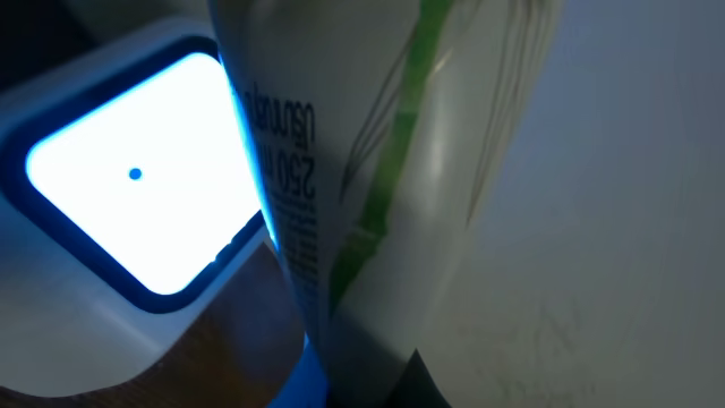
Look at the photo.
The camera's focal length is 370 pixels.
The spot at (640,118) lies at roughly 7.1 inches from the camera.
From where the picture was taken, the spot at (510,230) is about 9.6 inches away.
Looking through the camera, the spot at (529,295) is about 11.2 inches away.
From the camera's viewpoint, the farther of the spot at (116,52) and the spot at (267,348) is the spot at (267,348).
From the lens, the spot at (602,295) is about 10.7 inches away.
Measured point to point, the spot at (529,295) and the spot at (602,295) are 2.0 inches apart.
